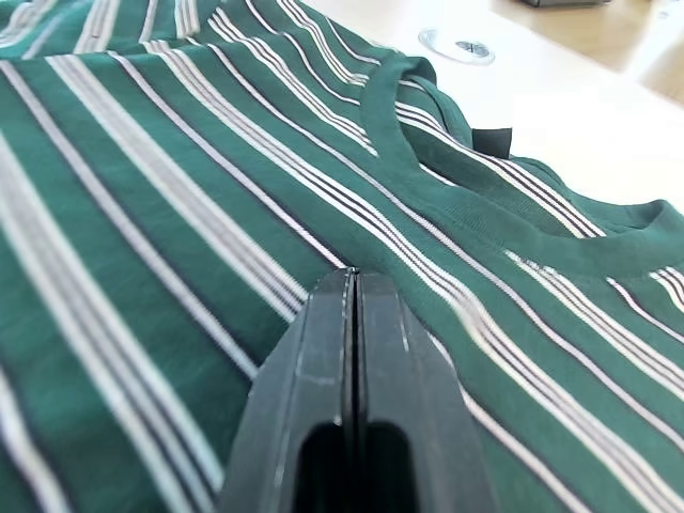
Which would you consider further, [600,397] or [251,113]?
[251,113]

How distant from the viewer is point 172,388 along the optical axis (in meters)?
0.090

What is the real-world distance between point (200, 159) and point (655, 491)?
0.183 m

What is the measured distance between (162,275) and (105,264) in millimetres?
21

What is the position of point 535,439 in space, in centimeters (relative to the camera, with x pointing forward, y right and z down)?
(9.7, 5.6, 5.0)

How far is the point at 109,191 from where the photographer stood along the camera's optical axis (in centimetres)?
10.9

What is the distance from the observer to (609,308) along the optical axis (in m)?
0.124

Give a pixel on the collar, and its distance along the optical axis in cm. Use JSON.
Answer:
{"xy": [406, 159], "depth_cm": 14.9}

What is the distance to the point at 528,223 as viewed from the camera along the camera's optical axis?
0.135m

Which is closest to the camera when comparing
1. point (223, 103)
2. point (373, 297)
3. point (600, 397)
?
point (373, 297)

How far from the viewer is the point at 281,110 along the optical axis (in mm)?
155

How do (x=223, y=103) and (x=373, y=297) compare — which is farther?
(x=223, y=103)

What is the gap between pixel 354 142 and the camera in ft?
0.499

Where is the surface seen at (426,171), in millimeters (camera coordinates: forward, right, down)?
(147, 37, -45)

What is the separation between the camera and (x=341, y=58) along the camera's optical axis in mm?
195

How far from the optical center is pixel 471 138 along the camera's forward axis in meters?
0.166

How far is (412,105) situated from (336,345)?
0.153 m
